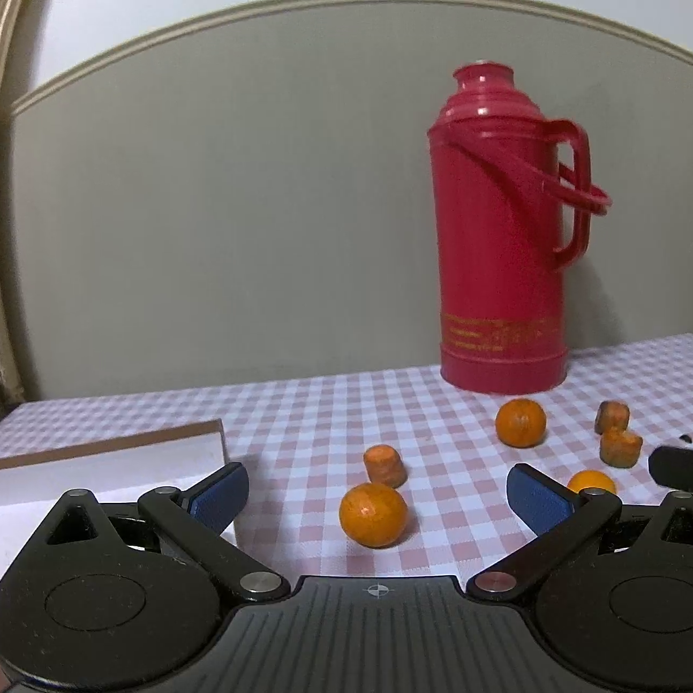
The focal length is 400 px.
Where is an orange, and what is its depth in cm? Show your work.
Location: (374, 513)
Edge pixels: (339, 515), (407, 515)
Apparent size = 407 − 339 = 68 px
Physical size ≈ 3.8 cm
Depth = focal length × physical size ÷ apparent size = 400 × 3.8 ÷ 68 = 22.4 cm
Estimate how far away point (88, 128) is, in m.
0.42
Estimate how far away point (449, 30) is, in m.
0.41
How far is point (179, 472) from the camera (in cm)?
28.8
